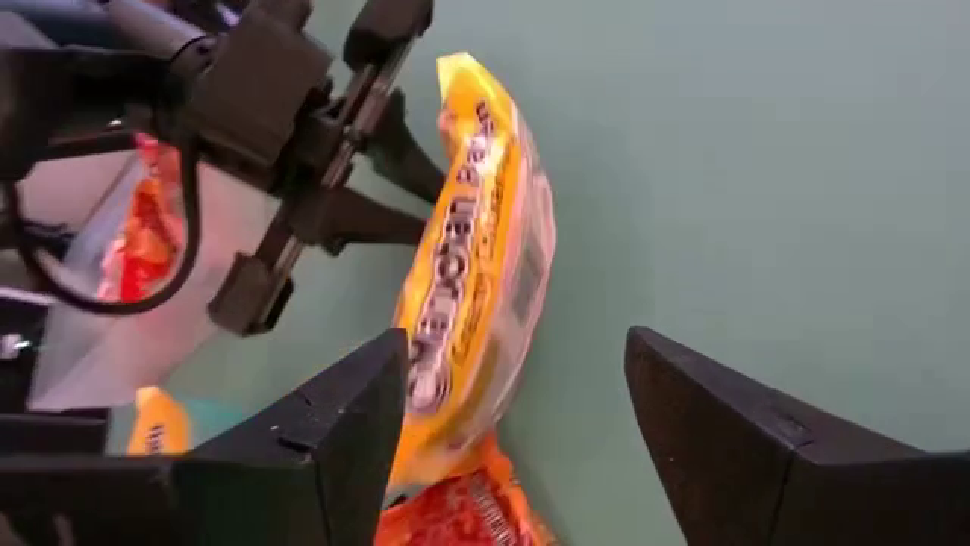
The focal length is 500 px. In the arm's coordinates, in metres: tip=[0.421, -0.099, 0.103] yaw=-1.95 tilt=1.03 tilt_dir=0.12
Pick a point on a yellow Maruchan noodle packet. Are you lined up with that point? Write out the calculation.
Yellow Maruchan noodle packet: pixel (470, 304)
Going straight down, the gripper lands at: (684, 429)
Gap right in the image ≈ -0.030 m
Gap up in the image ≈ 0.027 m
Image right, in the arm's axes = (cos(yaw), sin(yaw)) = (cos(-1.95), sin(-1.95)) = (-0.370, -0.929)
Image up, in the arm's axes = (-sin(yaw), cos(yaw)) = (0.929, -0.370)
Move = gap right × image right + gap up × image up = -0.030 × (-0.370, -0.929) + 0.027 × (0.929, -0.370) = (0.036, 0.018) m
New position = tip + move = (0.421, -0.099) + (0.036, 0.018) = (0.457, -0.081) m
Distance to move = √(0.036² + 0.018²) = 0.040 m
Lined up (within 0.02 m)? 0.040 ≥ 0.02, so no
